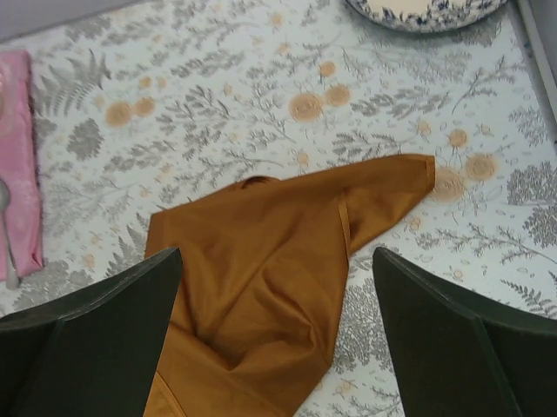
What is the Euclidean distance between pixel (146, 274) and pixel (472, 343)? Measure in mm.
94 mm
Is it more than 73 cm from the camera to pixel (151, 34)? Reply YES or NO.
NO
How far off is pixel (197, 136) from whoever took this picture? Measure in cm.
43.8 cm
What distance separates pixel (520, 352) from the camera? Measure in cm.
5.8 cm
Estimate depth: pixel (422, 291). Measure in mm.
97 mm
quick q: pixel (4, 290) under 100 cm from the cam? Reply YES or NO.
YES
